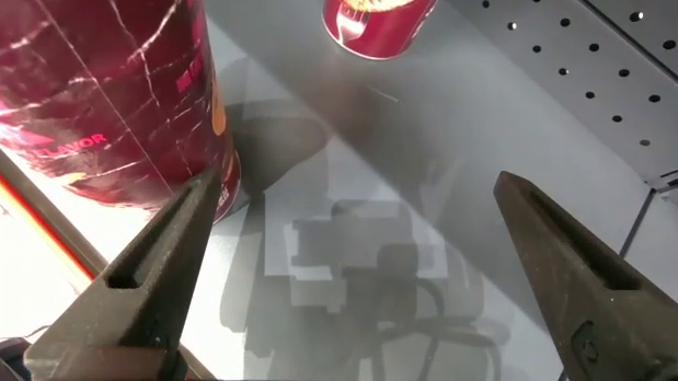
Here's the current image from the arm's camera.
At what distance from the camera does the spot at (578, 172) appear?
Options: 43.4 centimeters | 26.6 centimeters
26.6 centimeters
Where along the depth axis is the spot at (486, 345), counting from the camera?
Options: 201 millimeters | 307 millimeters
201 millimeters
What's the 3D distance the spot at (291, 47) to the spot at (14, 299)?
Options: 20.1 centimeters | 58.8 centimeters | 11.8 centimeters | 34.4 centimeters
20.1 centimeters
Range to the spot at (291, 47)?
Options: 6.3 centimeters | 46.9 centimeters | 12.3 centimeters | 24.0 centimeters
24.0 centimeters
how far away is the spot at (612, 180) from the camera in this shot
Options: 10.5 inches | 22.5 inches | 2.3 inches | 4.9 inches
10.5 inches
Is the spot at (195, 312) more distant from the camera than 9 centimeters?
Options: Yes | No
Yes
